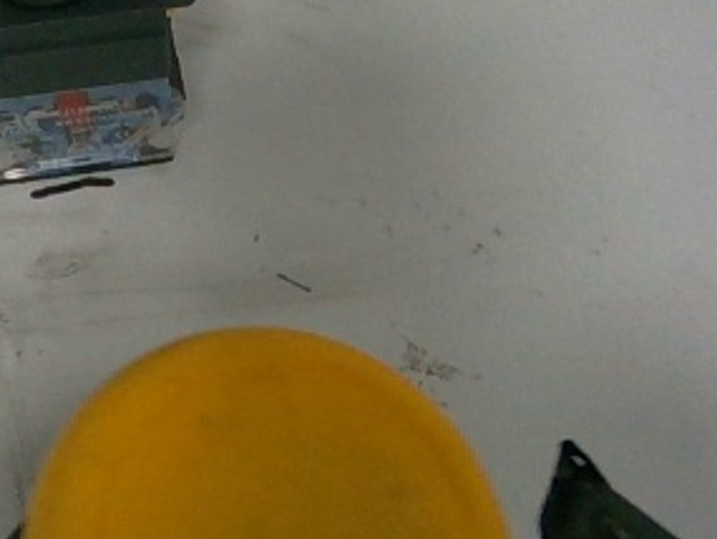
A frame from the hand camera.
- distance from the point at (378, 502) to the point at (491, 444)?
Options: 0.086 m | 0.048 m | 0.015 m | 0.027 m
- 0.086 m
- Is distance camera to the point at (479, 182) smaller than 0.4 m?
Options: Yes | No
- Yes
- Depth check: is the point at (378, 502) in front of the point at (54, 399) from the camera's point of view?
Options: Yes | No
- Yes
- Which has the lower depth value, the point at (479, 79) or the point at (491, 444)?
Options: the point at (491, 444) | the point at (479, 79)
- the point at (491, 444)
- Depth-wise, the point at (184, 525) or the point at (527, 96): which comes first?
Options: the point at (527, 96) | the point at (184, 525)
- the point at (184, 525)
